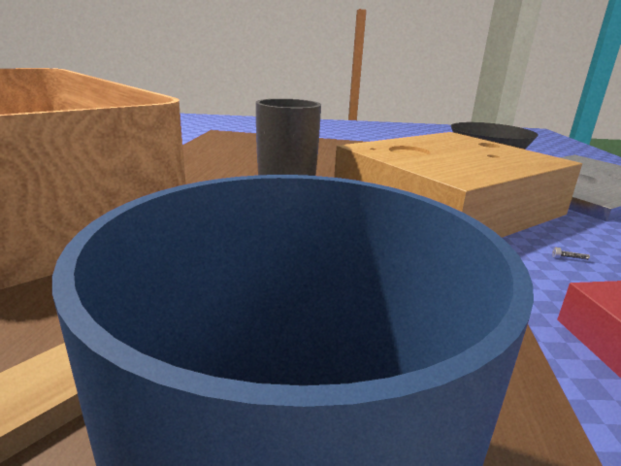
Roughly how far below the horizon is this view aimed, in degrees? Approx. 25°
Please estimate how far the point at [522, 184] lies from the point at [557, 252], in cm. Approx. 5 centimetres
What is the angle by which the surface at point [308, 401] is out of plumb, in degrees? Approx. 88°
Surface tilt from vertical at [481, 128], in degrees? Approx. 29°
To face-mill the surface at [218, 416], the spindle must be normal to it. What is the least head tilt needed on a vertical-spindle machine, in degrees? Approx. 90°
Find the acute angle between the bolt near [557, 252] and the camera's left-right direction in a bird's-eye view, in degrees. Approx. 14°
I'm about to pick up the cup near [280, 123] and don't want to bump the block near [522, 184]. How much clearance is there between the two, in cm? Approx. 2 centimetres
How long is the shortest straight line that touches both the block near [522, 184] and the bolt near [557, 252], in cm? Approx. 3 centimetres
